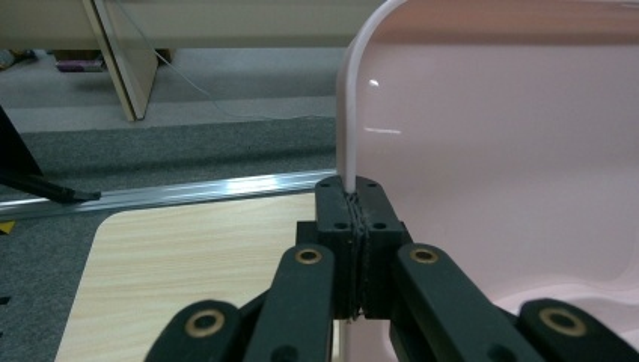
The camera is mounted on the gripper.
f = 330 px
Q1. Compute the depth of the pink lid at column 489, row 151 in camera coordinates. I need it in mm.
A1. 178 millimeters

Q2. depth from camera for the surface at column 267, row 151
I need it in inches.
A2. 55.1 inches

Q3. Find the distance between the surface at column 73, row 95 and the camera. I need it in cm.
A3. 158.4 centimeters

